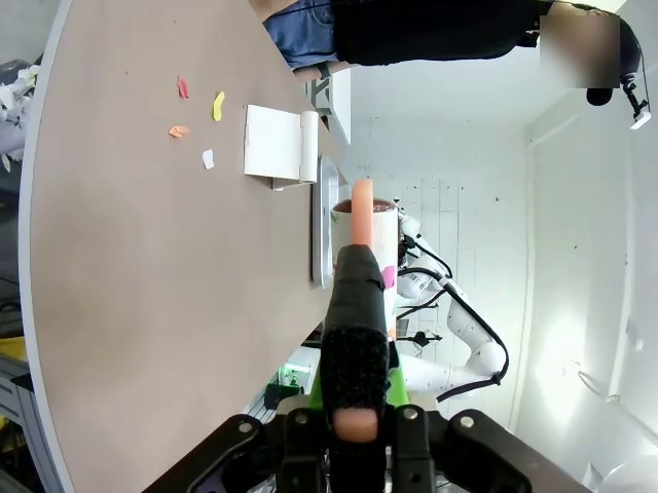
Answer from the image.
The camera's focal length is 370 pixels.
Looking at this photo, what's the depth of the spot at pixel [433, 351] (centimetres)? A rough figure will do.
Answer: Roughly 357 centimetres.
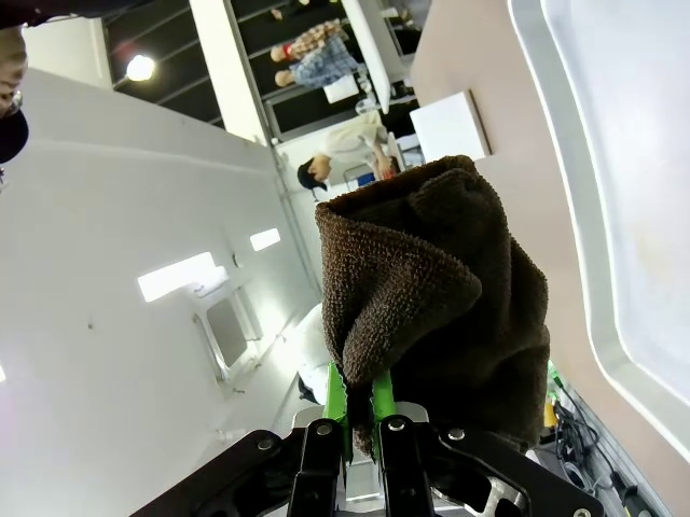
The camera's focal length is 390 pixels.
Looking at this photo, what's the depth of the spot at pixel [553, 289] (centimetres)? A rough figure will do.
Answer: Roughly 47 centimetres.
